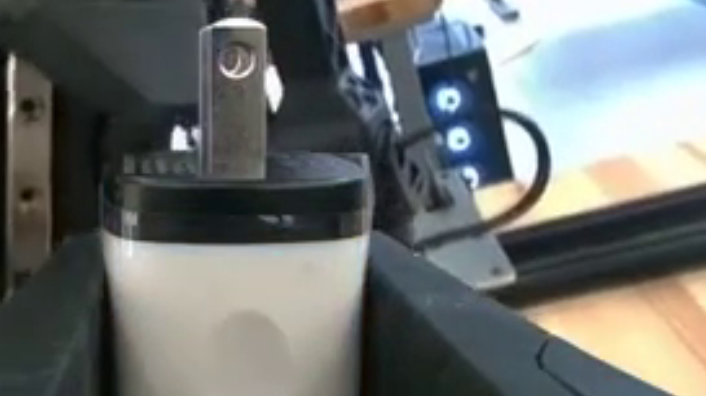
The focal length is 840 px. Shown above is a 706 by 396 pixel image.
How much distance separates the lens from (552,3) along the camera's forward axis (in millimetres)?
3913

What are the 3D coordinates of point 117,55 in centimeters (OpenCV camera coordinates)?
(-3.3, -2.0, 11.5)

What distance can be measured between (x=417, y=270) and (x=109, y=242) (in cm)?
3.4

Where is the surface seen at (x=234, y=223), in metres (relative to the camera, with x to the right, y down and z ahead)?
(-0.012, 0.003, 0.086)

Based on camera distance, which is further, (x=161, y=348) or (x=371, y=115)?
(x=371, y=115)

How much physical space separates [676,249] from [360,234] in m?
0.540

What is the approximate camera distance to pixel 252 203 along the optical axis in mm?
87

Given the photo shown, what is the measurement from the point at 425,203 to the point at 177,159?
504 millimetres

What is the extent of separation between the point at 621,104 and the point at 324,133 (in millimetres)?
2503

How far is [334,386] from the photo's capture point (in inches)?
3.66

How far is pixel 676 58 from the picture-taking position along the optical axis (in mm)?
3090

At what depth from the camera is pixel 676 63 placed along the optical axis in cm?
304.7

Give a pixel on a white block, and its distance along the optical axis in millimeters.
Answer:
(234,355), 88 millimeters

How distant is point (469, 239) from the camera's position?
2.027 feet

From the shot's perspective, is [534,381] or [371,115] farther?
[371,115]

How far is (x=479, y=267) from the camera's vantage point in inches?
23.80

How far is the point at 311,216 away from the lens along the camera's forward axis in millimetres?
89
